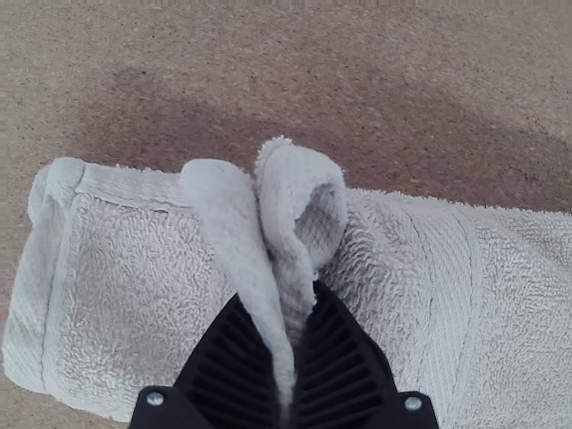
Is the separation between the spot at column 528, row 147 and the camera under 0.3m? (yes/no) Yes.
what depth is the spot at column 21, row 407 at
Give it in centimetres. 16.3cm.
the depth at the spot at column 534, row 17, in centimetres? 18.3cm.
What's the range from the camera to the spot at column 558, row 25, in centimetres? 18.5cm.
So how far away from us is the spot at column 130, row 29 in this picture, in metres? 0.166m.
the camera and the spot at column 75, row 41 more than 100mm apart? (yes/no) Yes.
